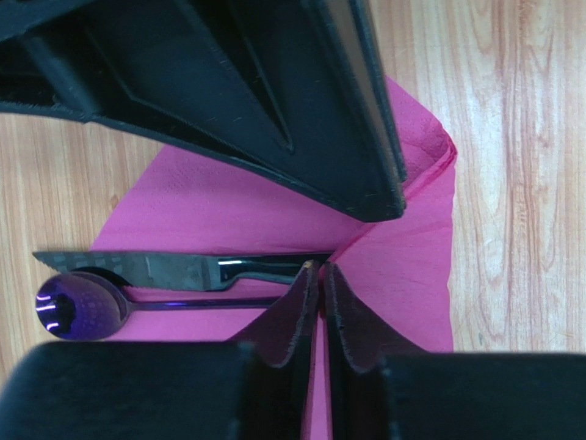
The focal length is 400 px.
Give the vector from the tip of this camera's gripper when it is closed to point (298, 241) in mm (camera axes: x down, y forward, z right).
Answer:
(-10, 38, -8)

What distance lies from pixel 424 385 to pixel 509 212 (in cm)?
15.3

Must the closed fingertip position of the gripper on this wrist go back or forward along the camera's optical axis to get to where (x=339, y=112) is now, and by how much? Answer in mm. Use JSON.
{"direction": "back", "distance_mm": 54}

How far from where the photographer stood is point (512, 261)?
0.527 feet

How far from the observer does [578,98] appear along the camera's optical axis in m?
0.15

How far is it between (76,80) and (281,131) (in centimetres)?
4.7

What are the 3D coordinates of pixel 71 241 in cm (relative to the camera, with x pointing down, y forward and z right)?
(1.2, 22.7, -12.2)

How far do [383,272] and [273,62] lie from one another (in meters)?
0.12

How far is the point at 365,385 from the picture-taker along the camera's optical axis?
0.129 ft

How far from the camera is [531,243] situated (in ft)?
0.52

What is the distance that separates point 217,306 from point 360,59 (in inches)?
5.97

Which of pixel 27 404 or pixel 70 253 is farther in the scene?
pixel 70 253

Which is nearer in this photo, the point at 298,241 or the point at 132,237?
the point at 298,241

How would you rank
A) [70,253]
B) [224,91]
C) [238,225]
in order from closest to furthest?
1. [224,91]
2. [238,225]
3. [70,253]

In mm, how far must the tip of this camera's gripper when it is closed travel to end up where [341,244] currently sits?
35

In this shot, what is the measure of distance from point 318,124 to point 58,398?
80mm

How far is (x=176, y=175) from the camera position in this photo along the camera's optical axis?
7.91 inches

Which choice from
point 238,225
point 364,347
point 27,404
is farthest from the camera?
point 238,225

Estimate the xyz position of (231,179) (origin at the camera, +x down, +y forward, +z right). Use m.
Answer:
(-0.019, 0.192, -0.029)

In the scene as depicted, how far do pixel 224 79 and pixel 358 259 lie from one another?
10.9 centimetres

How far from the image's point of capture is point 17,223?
0.24m

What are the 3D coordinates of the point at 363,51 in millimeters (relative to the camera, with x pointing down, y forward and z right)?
(-37, 86, 16)

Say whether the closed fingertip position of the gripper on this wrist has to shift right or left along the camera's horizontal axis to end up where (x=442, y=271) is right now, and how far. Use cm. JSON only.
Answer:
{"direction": "right", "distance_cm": 5.5}

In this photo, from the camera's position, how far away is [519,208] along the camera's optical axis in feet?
0.52

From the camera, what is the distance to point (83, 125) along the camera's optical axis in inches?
8.56

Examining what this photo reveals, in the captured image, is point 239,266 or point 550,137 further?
point 239,266

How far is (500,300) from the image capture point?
0.16m
